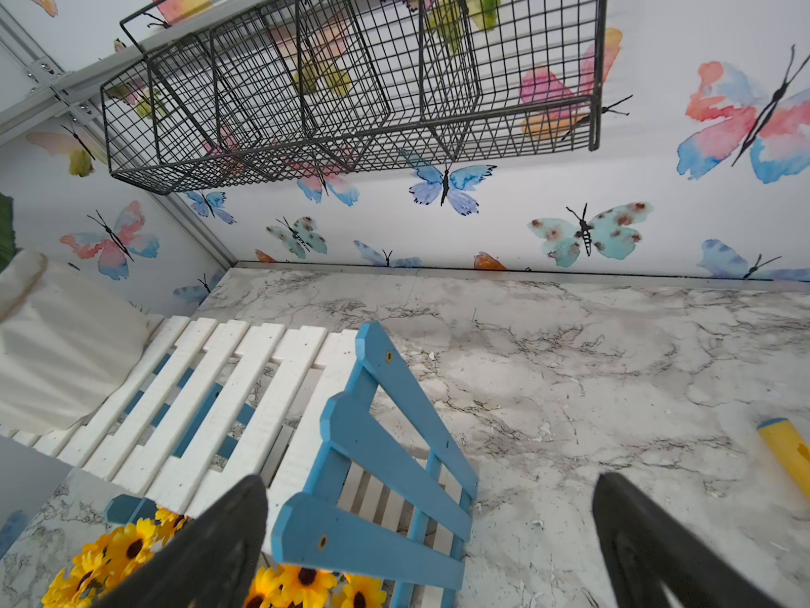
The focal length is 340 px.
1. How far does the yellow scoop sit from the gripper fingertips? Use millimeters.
386 millimeters.
